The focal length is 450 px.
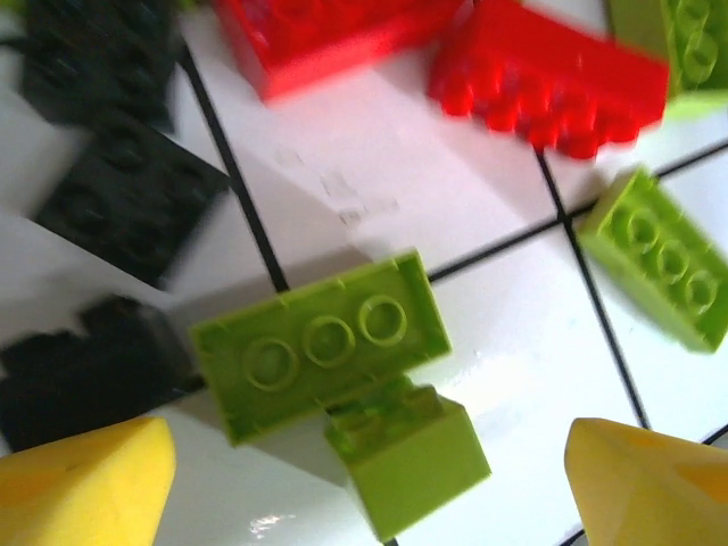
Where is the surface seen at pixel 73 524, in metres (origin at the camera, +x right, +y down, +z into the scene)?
(-0.041, 0.035, 0.063)

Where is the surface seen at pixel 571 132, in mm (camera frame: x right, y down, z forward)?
(67, -45, 142)

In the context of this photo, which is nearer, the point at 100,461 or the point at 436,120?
the point at 100,461

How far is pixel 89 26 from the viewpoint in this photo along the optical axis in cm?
10.0

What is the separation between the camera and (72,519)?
63 mm

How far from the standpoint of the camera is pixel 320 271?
13.2cm

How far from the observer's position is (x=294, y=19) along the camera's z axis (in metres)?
0.11

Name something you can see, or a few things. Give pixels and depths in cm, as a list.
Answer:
- lime green brick [319, 341]: 12.0 cm

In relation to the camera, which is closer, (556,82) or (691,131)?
(556,82)

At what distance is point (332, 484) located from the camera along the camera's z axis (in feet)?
0.42

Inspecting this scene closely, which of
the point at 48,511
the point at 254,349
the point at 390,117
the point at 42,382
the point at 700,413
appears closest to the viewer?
the point at 48,511

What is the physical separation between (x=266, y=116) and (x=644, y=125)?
112 millimetres

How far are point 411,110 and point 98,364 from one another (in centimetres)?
11.2

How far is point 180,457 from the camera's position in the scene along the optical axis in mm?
117

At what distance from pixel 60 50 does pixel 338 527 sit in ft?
0.45

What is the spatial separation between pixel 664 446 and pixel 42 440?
112 mm

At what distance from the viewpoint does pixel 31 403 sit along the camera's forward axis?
8.3 centimetres

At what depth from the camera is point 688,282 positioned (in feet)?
0.51
